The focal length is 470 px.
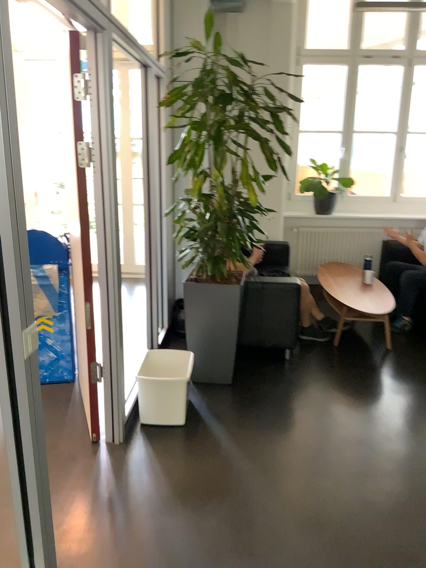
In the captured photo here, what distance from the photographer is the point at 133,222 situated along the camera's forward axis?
332 centimetres

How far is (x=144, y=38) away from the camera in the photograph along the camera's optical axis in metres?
3.40

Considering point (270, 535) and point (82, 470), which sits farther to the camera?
point (82, 470)

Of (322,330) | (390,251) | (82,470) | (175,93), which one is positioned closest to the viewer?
(82,470)

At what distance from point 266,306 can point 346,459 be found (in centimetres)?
133

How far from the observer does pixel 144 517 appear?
210 centimetres

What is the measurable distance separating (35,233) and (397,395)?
267cm

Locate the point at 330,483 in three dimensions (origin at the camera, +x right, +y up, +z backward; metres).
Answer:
(0.59, -1.02, -2.34)

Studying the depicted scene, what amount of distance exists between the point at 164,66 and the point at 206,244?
59.5 inches

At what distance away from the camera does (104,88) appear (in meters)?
2.21

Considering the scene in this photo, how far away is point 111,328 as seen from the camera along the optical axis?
246 centimetres

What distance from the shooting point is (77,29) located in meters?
2.08

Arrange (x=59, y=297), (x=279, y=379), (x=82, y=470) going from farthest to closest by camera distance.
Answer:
(x=279, y=379) → (x=59, y=297) → (x=82, y=470)

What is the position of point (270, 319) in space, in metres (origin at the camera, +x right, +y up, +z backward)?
(0.45, -0.32, -3.60)

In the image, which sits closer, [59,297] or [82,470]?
[82,470]

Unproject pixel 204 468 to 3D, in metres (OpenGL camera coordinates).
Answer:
(-0.04, -0.98, -2.44)

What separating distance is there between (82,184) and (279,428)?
1.78 metres

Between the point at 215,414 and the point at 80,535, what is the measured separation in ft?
3.71

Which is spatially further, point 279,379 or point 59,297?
point 279,379

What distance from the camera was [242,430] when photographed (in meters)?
2.78

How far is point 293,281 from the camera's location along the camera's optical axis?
3.58 metres

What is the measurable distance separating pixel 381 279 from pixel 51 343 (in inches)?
128

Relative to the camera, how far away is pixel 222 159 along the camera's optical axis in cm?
287
